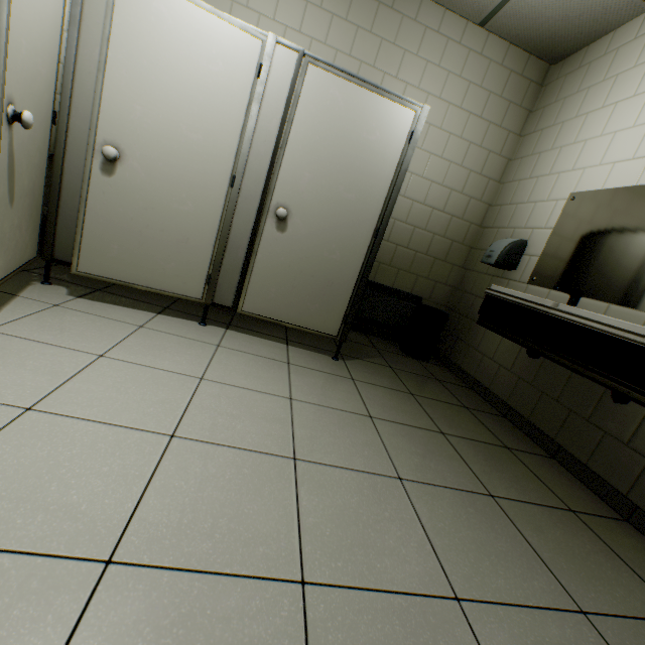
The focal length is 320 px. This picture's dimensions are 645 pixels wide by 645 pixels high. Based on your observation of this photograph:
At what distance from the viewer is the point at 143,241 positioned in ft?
7.14

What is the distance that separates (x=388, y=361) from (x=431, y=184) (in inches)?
79.2

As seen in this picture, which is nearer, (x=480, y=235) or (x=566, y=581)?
(x=566, y=581)

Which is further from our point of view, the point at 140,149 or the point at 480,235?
the point at 480,235

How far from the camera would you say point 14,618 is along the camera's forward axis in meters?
0.65

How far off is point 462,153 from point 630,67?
1.33m

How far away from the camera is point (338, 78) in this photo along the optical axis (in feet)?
6.96

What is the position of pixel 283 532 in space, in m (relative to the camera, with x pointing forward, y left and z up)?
(1.02, 0.12, -0.67)

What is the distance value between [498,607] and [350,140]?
8.22 ft

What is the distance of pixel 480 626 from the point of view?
3.08 ft

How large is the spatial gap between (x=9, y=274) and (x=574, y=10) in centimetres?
452

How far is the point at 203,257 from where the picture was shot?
2320 mm

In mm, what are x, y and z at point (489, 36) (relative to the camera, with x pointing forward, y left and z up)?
(3211, -1661, 2845)

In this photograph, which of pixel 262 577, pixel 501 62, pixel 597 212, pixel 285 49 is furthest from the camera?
pixel 501 62

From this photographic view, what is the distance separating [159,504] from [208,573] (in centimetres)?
26

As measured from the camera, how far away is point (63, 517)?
857 mm

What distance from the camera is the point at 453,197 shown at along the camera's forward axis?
3617mm

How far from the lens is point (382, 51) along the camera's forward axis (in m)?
3.13

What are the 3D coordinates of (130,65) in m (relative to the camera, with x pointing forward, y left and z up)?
(1.87, 1.11, 1.49)

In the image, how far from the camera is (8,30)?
4.11 ft

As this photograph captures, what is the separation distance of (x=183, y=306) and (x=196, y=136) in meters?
1.31

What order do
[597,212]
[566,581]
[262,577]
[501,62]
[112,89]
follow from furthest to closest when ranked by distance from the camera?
1. [501,62]
2. [597,212]
3. [112,89]
4. [566,581]
5. [262,577]

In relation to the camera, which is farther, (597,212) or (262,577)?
(597,212)
